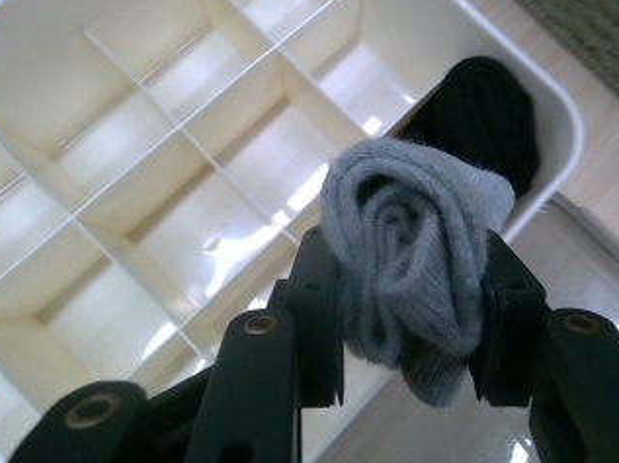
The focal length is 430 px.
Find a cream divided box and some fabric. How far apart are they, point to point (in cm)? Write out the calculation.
Cream divided box: at (155, 114), depth ≈ 22.8 cm
Fabric: at (473, 122), depth ≈ 16.9 cm
Difference across the image ≈ 15.7 cm
Depth difference = 22.8 - 16.9 = 5.9 cm
Total distance = sqrt(difference across the image^2 + depth difference^2) = sqrt(15.7^2 + 5.9^2) = 16.8 cm
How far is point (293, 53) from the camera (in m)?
0.209
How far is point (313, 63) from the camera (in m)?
0.233
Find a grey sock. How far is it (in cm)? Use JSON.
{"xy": [412, 204], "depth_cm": 8.7}
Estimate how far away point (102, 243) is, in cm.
17.4
